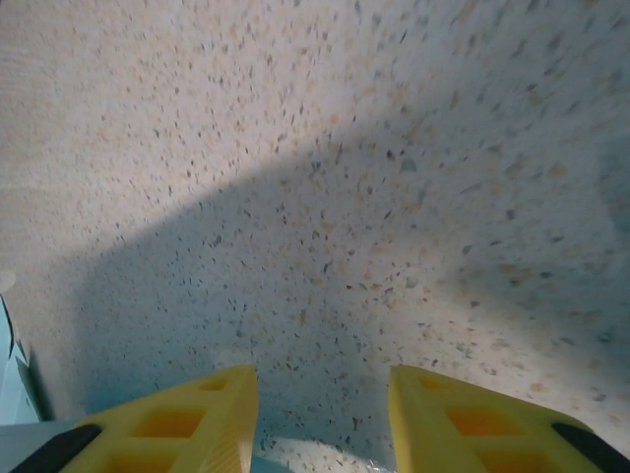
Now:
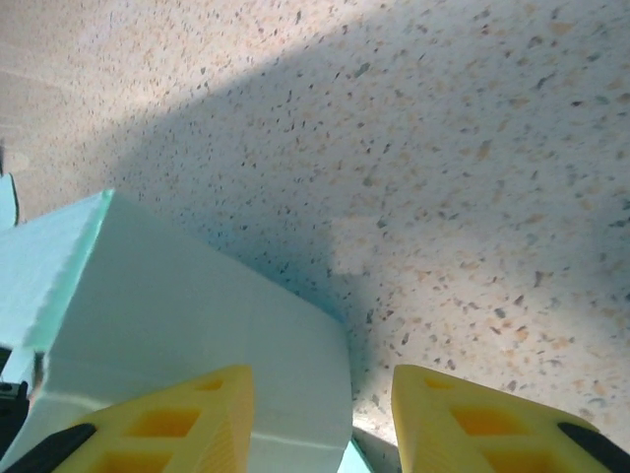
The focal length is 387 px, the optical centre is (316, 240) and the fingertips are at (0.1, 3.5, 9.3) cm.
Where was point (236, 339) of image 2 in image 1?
out of view
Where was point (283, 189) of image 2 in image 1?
[188, 333]
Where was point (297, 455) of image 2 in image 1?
out of view
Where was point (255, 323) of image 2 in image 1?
out of view
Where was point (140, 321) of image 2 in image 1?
out of view
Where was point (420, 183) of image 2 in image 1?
[271, 339]
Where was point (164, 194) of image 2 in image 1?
[112, 327]
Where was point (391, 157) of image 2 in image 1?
[248, 315]
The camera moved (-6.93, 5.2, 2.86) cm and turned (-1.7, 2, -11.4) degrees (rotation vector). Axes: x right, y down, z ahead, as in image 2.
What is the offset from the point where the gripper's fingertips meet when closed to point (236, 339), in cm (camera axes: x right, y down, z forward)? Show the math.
Match in image 1: out of view, so can't triangulate
Estimated depth ≈ 11.0 cm
Right of the camera = (x − centre x) × depth / focal length = (236 − 316) × 11.0 / 387 = -2.3 cm
Down from the camera = (y − centre y) × depth / focal length = (339 − 240) × 11.0 / 387 = 2.8 cm
From the fingertips = (right, down, depth) − fingertips = (-2.3, 2.8, 11.0) − (0.1, 3.5, 9.3) = (-2.4, -0.7, 1.7) cm
Between the fingers? no
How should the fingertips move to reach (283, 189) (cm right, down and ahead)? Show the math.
Match in image 1: (188, 333)
Lens distortion: small
Corrected for the turn = (188, 333) rotated by (1.7, -2, 11.4) degrees = (159, 294)
Shift in x = 159 − 283 = -124 px
Pixels from centre = 159 − 316 = -157 px
Depth = (focal length × move right − pixels from centre × move ahead) / shift = (387 × (-6.93) − (-157) × 2.86) / (-124) = (-2681.91 − (-449.02)) / (-124) = -2232.89 / (-124) = 18.0 cm
Right of the camera = (x − centre x) × depth / focal length = (283 − 316) × 18.0 / 387 = -1.5 cm
Down from the camera = (y − centre y) × depth / focal length = (189 − 240) × 18.0 / 387 = -2.4 cm
From the fingertips = (right, down, depth) − fingertips = (-1.5, -2.4, 18.0) − (0.1, 3.5, 9.3) = (-1.6, -5.9, 8.7) cm
Between the fingers? no
